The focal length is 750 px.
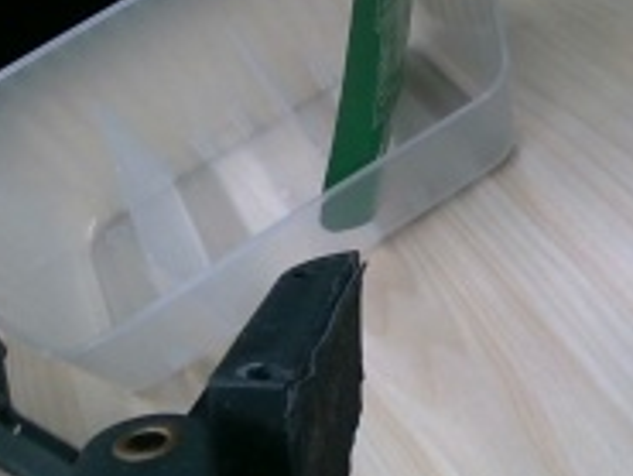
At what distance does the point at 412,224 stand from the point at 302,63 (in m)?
0.127

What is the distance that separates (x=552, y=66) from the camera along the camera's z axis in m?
0.367

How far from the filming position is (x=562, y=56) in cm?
36.9

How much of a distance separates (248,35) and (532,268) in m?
0.197

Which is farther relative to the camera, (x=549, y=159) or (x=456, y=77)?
(x=456, y=77)

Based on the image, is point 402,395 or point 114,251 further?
point 114,251

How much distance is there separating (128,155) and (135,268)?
5.7 cm

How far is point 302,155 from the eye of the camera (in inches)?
15.86

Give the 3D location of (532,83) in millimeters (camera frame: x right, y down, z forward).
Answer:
(109, -78, 366)

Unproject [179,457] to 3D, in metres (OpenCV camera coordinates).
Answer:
(-0.012, 0.019, 0.068)

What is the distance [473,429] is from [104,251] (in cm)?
23.3

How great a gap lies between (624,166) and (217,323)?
18.9 centimetres

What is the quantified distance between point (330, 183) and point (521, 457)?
0.422ft

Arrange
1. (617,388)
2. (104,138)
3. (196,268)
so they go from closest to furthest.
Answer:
(617,388) → (196,268) → (104,138)

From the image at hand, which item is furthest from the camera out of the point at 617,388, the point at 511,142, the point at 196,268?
the point at 196,268

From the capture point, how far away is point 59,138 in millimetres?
399

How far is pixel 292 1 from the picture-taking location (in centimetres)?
39.7

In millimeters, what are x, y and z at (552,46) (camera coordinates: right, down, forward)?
(123, -101, 377)

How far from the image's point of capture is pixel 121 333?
301 mm

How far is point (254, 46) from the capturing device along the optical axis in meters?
0.404

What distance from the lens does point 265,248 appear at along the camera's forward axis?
0.999 ft

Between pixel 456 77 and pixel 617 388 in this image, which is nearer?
pixel 617 388

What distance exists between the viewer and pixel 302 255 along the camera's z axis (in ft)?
1.044
